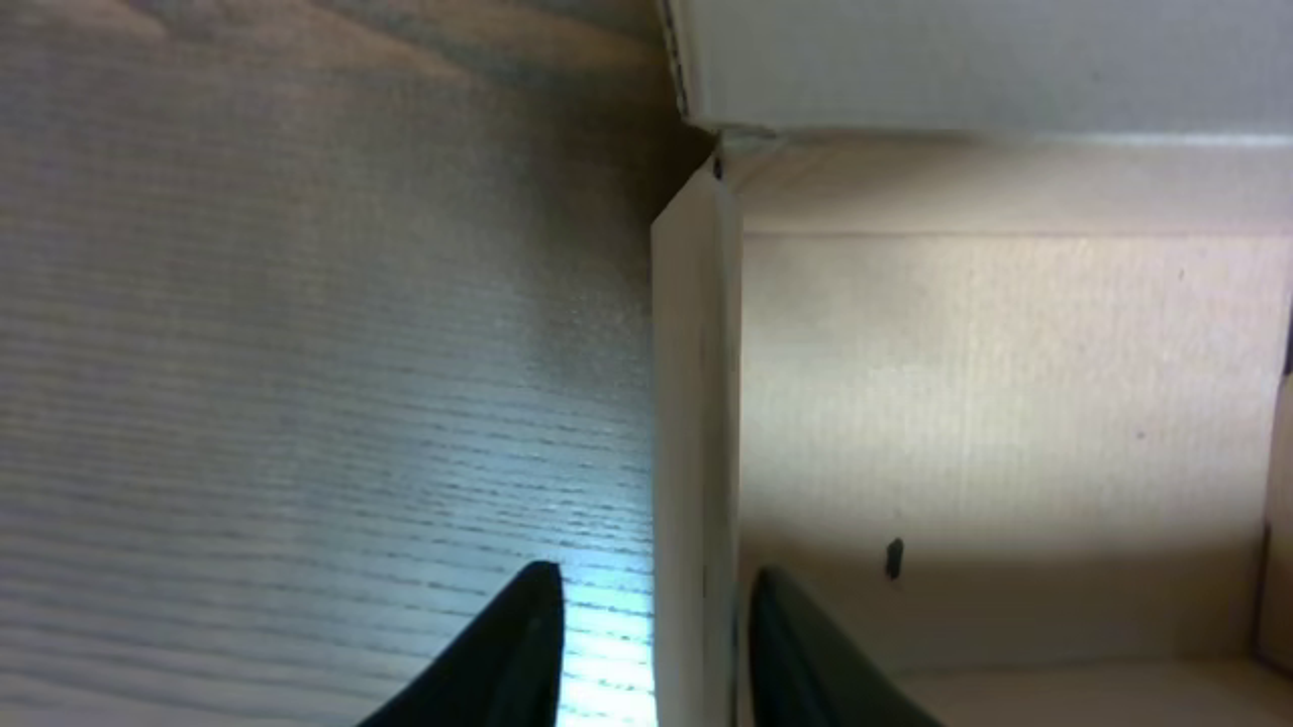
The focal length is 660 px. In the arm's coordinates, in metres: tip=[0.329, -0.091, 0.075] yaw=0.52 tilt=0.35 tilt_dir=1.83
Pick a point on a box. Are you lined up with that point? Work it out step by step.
Box: at (976, 275)
Where the gripper would land: (616, 449)
Error right in the picture ≈ 0.099 m
Error up in the picture ≈ 0.050 m
Picture right, in the arm's axes = (cos(yaw), sin(yaw)) = (cos(0.52), sin(0.52)) = (0.868, 0.497)
Picture up, in the arm's axes = (-sin(yaw), cos(yaw)) = (-0.497, 0.868)
Move = error right × picture right + error up × picture up = 0.099 × (0.868, 0.497) + 0.050 × (-0.497, 0.868) = (0.061, 0.093) m
Target = tip + move = (0.329, -0.091) + (0.061, 0.093) = (0.390, 0.002) m
Length of the move = √(0.061² + 0.093²) = 0.111 m
Lined up (within 0.02 m)? 0.111 ≥ 0.02, so no
